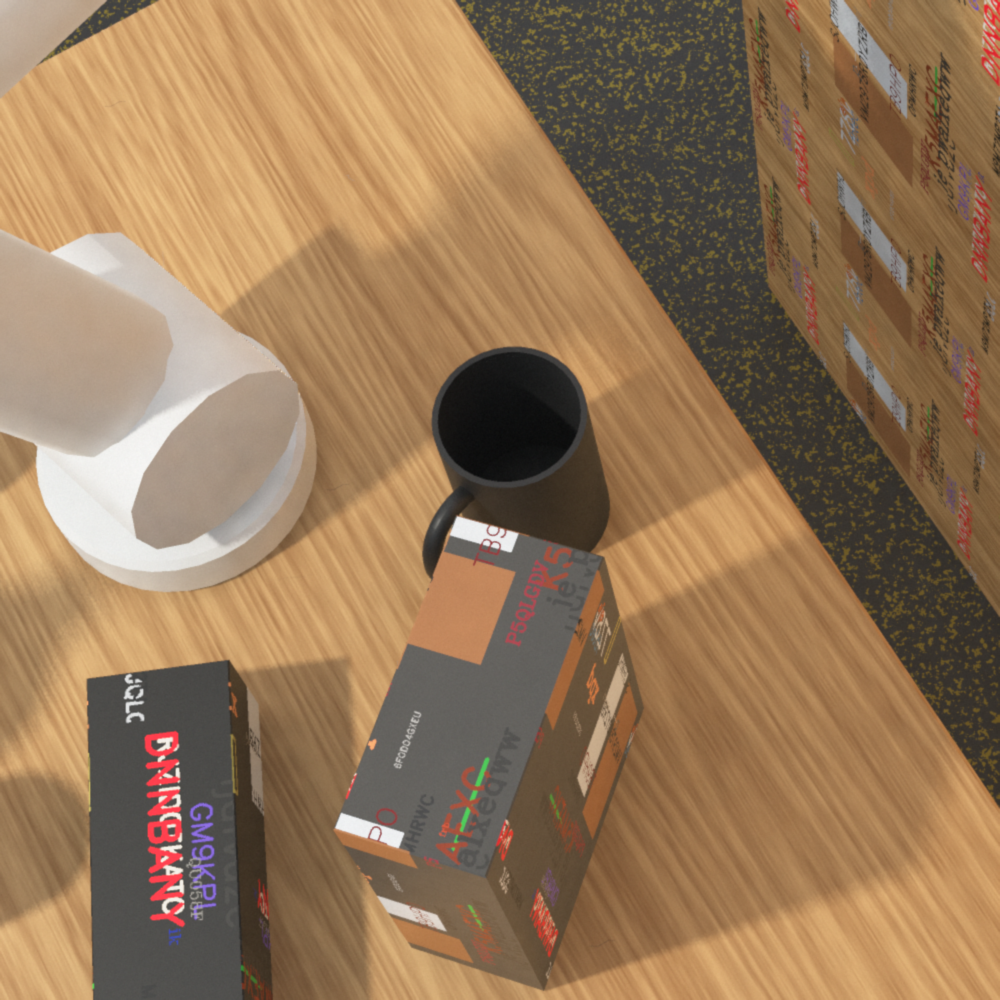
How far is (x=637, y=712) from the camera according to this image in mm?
1272

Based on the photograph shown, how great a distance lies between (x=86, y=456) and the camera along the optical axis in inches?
49.02

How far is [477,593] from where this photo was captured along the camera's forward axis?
1113mm

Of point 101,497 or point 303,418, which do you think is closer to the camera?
point 101,497

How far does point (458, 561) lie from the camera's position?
1.120 meters

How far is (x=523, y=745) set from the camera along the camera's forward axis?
108.2 centimetres

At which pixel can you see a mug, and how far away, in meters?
[518, 439], 1.340 meters

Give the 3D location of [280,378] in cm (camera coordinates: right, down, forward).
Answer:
(-10.6, -5.8, 126.3)

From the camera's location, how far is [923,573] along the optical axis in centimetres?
207.5

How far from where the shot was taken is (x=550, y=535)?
1280 millimetres

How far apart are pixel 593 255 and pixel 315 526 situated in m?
0.208

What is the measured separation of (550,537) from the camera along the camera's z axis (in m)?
1.282

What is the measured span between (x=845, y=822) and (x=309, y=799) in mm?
261

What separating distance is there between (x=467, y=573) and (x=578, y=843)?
0.172 meters

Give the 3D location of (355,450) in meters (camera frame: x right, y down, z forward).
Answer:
(-0.075, -0.026, 1.366)

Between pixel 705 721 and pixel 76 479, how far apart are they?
32.7 centimetres

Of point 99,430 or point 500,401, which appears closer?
point 99,430

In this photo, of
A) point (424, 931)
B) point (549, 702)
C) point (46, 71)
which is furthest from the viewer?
point (46, 71)
